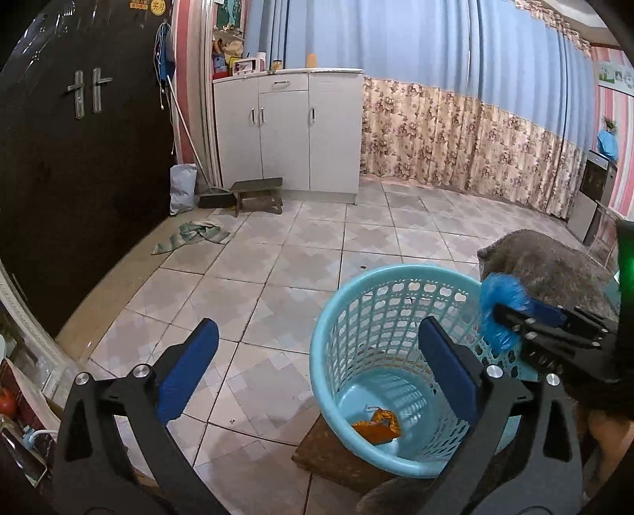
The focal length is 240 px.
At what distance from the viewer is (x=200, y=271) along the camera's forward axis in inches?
41.94

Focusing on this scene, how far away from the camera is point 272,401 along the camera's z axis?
0.60 meters

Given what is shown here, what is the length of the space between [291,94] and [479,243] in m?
1.50

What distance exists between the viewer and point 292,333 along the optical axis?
810 mm

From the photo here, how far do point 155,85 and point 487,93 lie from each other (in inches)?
103.37

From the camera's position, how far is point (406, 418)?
325mm

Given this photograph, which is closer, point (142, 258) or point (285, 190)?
point (142, 258)

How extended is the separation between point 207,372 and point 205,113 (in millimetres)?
1528

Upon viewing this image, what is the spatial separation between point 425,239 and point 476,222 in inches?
25.78

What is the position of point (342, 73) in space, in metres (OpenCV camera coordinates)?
(0.157, -1.069, 1.167)

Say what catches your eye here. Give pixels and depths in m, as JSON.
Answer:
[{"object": "tiled floor", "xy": [277, 258], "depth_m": 1.166}, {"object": "orange wrapper", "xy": [377, 426], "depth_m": 0.275}]

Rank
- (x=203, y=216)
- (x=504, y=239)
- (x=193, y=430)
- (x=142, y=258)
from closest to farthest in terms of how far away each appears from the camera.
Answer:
(x=504, y=239), (x=193, y=430), (x=142, y=258), (x=203, y=216)

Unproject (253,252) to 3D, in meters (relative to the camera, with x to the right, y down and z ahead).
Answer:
(-0.314, -0.001, 1.198)

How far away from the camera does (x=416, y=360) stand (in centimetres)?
36.3

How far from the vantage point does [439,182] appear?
205.4cm

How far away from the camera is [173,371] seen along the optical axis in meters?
0.07

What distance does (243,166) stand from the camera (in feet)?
5.25

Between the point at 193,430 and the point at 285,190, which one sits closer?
the point at 193,430
